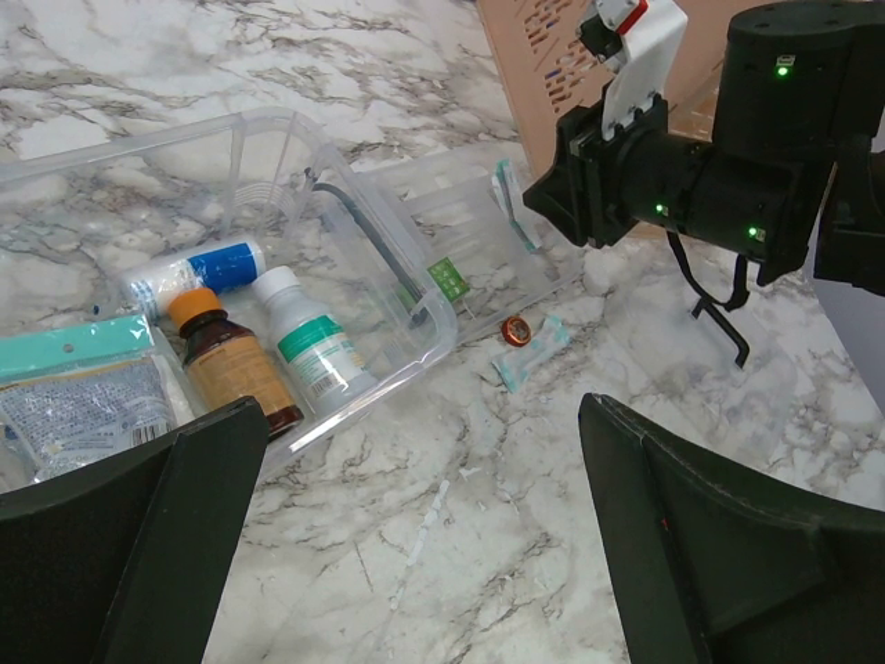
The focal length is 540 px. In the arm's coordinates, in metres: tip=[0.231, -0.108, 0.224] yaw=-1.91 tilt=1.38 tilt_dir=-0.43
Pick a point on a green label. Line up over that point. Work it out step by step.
Green label: pixel (321, 328)
Where the gripper would land: (274, 522)
Offset right in the picture ≈ 0.004 m
Offset up in the picture ≈ 0.108 m
Picture right, in the arm's axes = (cos(yaw), sin(yaw)) = (cos(-1.91), sin(-1.91)) = (-0.333, -0.943)
Picture up, in the arm's axes = (-sin(yaw), cos(yaw)) = (0.943, -0.333)
Move = offset right × picture right + offset up × picture up = 0.004 × (-0.333, -0.943) + 0.108 × (0.943, -0.333) = (0.101, -0.040) m
Target = tip + move = (0.231, -0.108) + (0.101, -0.040) = (0.332, -0.148) m
Length of the move = √(0.101² + (-0.040)²) = 0.109 m
Lined up before the move (within 0.02 m)? 0.109 ≥ 0.02, so no
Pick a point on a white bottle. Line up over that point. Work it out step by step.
White bottle: pixel (327, 370)
Where the gripper would land: (274, 522)
Offset right in the picture ≈ 0.011 m
Offset up in the picture ≈ 0.082 m
Picture right, in the arm's axes = (cos(yaw), sin(yaw)) = (cos(-1.91), sin(-1.91)) = (-0.333, -0.943)
Picture up, in the arm's axes = (-sin(yaw), cos(yaw)) = (0.943, -0.333)
Move = offset right × picture right + offset up × picture up = 0.011 × (-0.333, -0.943) + 0.082 × (0.943, -0.333) = (0.074, -0.038) m
Target = tip + move = (0.231, -0.108) + (0.074, -0.038) = (0.305, -0.146) m
Length of the move = √(0.074² + (-0.038)²) = 0.083 m
Lined up before the move (within 0.02 m)? 0.083 ≥ 0.02, so no
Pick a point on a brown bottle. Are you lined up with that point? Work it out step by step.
Brown bottle: pixel (228, 367)
Where the gripper would land: (274, 522)
Offset right in the picture ≈ -0.043 m
Offset up in the picture ≈ 0.074 m
Picture right, in the arm's axes = (cos(yaw), sin(yaw)) = (cos(-1.91), sin(-1.91)) = (-0.333, -0.943)
Picture up, in the arm's axes = (-sin(yaw), cos(yaw)) = (0.943, -0.333)
Move = offset right × picture right + offset up × picture up = -0.043 × (-0.333, -0.943) + 0.074 × (0.943, -0.333) = (0.084, 0.016) m
Target = tip + move = (0.231, -0.108) + (0.084, 0.016) = (0.315, -0.092) m
Length of the move = √(0.084² + 0.016²) = 0.086 m
Lined up (within 0.02 m)? 0.086 ≥ 0.02, so no
